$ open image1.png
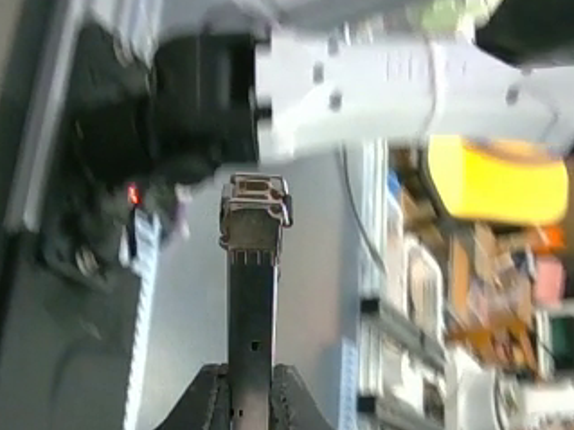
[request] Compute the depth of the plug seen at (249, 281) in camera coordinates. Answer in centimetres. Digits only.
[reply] 12.1
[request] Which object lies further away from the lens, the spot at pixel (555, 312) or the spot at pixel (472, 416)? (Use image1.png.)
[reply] spot at pixel (555, 312)
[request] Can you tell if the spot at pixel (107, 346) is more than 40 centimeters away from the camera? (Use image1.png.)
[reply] yes
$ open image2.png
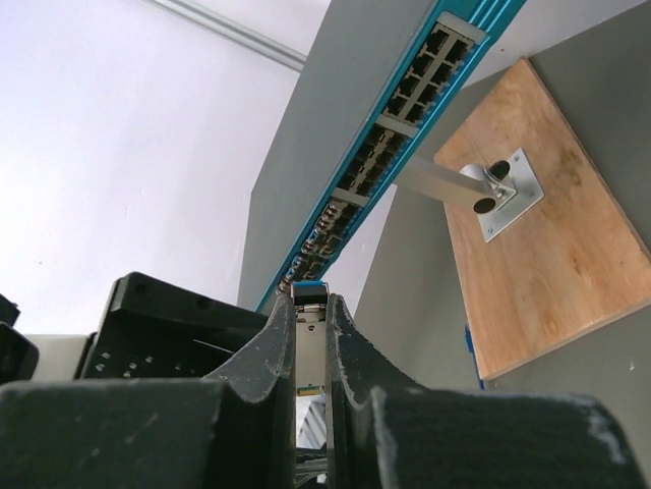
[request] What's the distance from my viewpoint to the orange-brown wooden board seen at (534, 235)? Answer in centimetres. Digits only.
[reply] 47.8
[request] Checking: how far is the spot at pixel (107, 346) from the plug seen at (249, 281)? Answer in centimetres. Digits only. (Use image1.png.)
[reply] 39.2
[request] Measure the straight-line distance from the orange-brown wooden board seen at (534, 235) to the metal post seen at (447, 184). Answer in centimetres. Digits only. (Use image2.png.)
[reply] 12.2
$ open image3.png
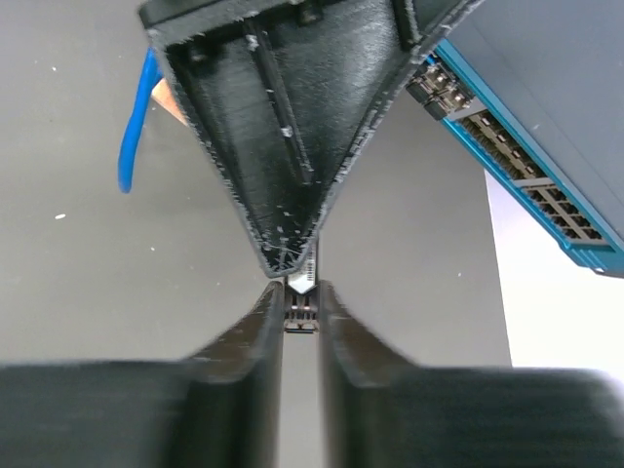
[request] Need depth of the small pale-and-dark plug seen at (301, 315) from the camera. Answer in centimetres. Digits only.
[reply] 14.8
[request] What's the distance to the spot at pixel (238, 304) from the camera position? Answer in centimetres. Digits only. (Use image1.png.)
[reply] 12.2
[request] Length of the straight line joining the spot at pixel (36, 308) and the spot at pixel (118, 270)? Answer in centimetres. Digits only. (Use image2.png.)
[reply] 16.7
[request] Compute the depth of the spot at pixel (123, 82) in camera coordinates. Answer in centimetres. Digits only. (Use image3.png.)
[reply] 38.9
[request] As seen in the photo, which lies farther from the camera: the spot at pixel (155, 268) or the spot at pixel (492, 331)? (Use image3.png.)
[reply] spot at pixel (492, 331)
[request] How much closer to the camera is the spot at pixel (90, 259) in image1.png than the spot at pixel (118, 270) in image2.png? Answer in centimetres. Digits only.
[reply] 33.7
